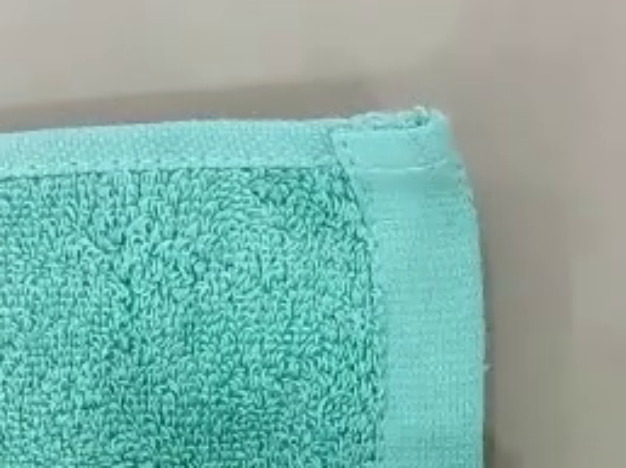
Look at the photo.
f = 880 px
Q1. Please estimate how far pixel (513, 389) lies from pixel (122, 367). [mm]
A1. 66

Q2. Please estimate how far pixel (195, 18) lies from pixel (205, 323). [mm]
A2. 52

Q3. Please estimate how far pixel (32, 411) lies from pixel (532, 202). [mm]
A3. 92

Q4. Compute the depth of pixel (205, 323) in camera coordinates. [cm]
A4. 14.0

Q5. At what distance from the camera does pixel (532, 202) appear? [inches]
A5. 5.5

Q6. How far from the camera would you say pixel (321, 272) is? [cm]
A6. 13.6

